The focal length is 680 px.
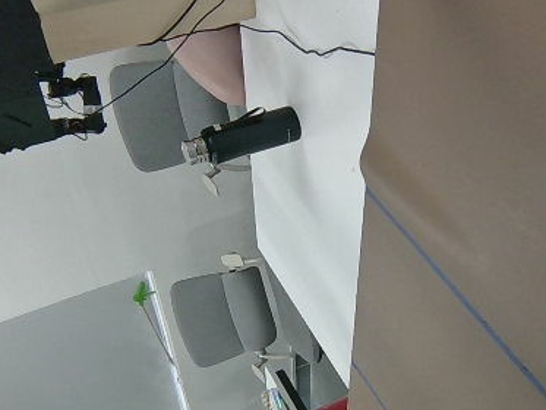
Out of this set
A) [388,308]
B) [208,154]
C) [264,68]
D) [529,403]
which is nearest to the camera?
[529,403]

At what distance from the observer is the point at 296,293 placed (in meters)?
1.727

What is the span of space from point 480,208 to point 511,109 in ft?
0.408

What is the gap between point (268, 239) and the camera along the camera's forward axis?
179.8 cm

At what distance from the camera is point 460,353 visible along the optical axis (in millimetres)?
803

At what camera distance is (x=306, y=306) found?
66.32 inches

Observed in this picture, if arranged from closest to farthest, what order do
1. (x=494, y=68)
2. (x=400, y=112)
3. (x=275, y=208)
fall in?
(x=494, y=68) → (x=400, y=112) → (x=275, y=208)

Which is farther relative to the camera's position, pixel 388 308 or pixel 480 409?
pixel 388 308

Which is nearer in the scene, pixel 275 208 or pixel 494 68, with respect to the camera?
pixel 494 68

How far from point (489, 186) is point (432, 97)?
114mm

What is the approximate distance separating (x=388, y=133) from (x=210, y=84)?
897 millimetres

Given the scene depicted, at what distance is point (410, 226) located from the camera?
0.825m

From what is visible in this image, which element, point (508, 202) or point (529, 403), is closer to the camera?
point (508, 202)

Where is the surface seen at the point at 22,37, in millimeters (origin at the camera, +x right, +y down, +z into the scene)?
(-431, -288, 1242)

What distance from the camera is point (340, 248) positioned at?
134.9 cm

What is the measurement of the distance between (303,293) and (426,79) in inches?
40.55

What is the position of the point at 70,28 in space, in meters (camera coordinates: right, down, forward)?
(-0.355, -0.311, 1.265)

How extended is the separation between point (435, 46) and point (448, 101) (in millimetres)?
55

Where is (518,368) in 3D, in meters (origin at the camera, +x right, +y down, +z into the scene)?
(0.262, 0.174, 0.694)

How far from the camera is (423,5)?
2.170 feet

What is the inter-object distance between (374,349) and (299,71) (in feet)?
1.742

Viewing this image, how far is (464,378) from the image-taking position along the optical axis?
814 mm

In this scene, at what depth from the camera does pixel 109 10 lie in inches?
50.06
